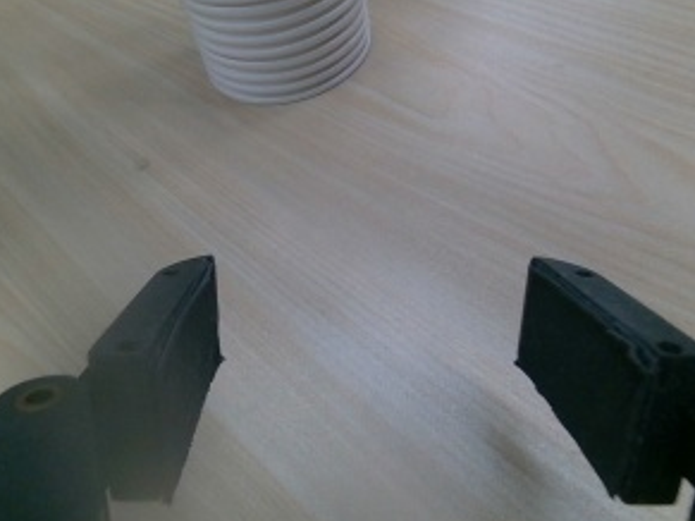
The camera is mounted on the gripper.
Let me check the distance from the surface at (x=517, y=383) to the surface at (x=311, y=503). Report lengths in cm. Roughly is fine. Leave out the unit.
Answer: 6
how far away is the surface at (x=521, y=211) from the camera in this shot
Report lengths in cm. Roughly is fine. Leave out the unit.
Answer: 16
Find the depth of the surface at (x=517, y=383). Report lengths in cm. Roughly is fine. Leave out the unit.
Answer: 13
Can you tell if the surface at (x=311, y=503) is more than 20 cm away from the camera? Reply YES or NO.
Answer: NO
